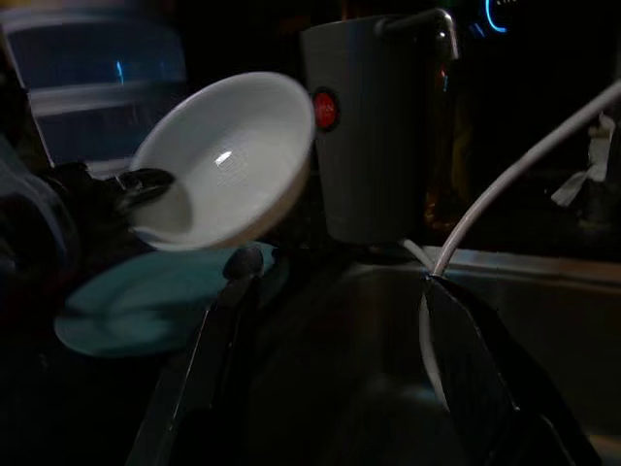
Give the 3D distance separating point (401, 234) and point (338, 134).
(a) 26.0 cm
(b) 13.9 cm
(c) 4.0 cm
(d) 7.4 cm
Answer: b
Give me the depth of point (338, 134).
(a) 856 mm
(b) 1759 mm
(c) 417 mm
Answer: c
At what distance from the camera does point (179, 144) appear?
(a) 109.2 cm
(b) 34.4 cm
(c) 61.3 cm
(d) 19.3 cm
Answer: b
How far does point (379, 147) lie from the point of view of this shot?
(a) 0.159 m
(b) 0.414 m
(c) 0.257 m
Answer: b
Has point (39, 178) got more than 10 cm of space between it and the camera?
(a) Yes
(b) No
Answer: a
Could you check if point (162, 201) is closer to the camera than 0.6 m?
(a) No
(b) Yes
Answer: b
